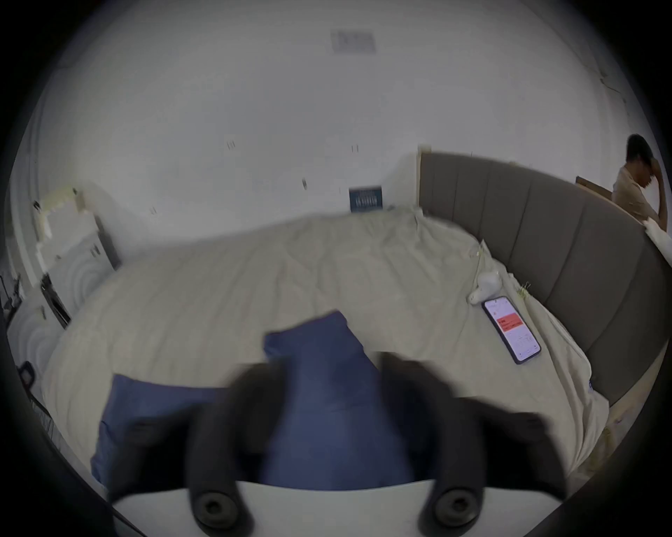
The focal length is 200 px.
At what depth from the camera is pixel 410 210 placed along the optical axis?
2.810 feet

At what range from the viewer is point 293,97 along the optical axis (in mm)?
690

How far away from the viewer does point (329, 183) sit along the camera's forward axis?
0.94m

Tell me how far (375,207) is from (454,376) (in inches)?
36.66

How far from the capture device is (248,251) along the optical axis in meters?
0.72

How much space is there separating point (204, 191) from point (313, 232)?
2.199 feet

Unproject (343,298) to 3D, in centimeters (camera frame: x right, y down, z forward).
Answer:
(1.7, 6.5, 44.3)

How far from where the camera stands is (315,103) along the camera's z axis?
28.40 inches

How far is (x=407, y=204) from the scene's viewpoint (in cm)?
103.8

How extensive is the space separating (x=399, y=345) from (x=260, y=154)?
0.98 meters

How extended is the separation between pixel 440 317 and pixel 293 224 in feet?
2.41

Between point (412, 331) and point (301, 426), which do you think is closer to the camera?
point (301, 426)

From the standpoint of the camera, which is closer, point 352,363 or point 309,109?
point 352,363

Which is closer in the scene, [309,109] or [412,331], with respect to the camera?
[412,331]

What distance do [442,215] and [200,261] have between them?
1015 millimetres

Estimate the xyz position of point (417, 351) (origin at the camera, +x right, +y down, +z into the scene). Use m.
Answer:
(0.139, 0.142, 0.306)

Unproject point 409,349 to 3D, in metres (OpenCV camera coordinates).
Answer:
(0.127, 0.138, 0.312)

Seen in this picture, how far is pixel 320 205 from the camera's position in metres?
1.00

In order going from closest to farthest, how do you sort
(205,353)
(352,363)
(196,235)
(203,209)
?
(352,363) → (205,353) → (203,209) → (196,235)

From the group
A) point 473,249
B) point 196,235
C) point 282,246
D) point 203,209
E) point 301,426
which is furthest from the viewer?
point 196,235

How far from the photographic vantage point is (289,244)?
714mm

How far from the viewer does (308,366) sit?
1.000 feet

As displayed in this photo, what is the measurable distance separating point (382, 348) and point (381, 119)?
3.297 ft
